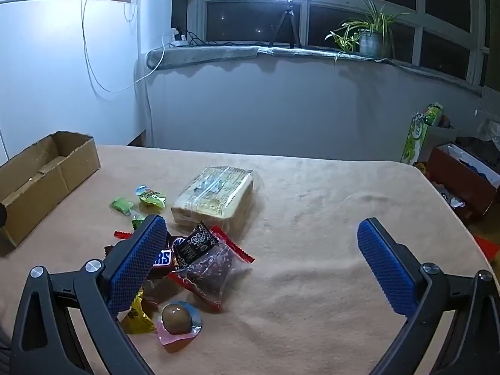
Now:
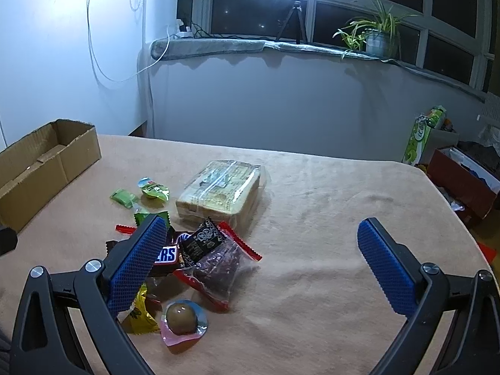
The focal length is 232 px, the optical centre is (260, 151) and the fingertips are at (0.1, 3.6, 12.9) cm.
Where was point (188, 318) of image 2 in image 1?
[182, 318]
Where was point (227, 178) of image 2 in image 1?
[220, 184]
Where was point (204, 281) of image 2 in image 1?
[197, 282]
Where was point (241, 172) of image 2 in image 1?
[234, 177]
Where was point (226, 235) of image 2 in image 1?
[218, 238]
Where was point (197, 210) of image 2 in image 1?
[191, 215]
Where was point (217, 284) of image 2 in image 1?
[209, 285]
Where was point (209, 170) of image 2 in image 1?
[204, 176]
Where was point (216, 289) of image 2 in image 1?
[208, 290]
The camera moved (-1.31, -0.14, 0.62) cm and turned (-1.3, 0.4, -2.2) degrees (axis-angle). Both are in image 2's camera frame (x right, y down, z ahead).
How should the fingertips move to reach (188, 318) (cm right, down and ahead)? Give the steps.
Same point in image 1: (182, 318)
Lens distortion: too large to triangulate
Depth: about 14.9 cm
Right of the camera: about -6.0 cm
Down from the camera: about 13.9 cm
Offset = (right, down, depth) - fingertips = (-6.0, 13.9, 14.9) - (0.1, 3.6, 12.9) = (-6.1, 10.3, 2.0) cm
Between the fingers? no
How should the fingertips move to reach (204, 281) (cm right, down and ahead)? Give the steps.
Same point in image 1: (197, 282)
Lens distortion: too large to triangulate
Depth: about 16.9 cm
Right of the camera: about -4.7 cm
Down from the camera: about 10.9 cm
Offset = (right, down, depth) - fingertips = (-4.7, 10.9, 16.9) - (0.1, 3.6, 12.9) = (-4.8, 7.3, 4.0) cm
Between the fingers? no
